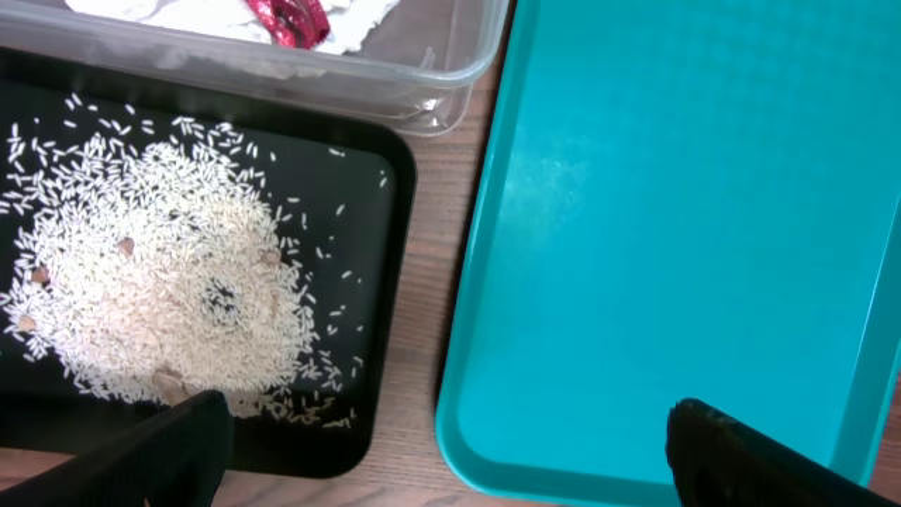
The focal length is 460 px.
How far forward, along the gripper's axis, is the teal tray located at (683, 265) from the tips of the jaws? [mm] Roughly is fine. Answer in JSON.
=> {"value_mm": 193}
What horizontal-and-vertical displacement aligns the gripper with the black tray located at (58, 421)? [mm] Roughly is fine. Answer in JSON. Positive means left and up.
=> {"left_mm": 216, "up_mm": -120}
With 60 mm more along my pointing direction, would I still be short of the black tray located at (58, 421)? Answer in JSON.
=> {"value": true}
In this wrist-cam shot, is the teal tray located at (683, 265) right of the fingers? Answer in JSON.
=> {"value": true}
